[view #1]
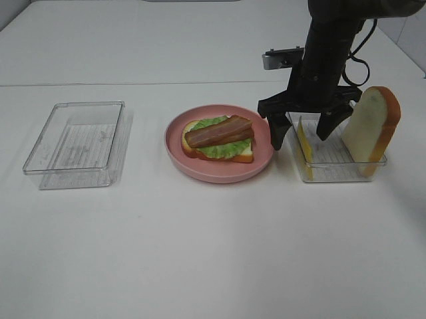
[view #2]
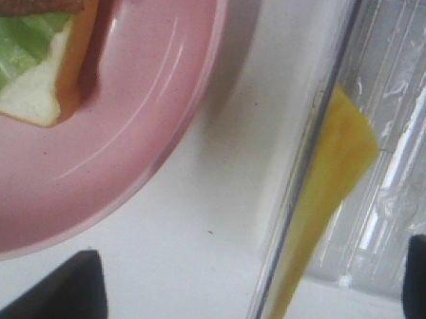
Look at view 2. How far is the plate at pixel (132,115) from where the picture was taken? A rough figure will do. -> about 7 inches
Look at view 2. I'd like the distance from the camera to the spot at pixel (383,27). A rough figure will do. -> about 6 inches
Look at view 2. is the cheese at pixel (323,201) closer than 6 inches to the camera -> yes
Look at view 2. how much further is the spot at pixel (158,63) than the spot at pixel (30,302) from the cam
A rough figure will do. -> about 3 inches
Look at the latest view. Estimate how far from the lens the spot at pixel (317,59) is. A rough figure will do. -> about 7 inches
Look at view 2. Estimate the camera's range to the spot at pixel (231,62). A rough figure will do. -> about 7 inches
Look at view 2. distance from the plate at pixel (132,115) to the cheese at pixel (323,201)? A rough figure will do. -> about 4 inches
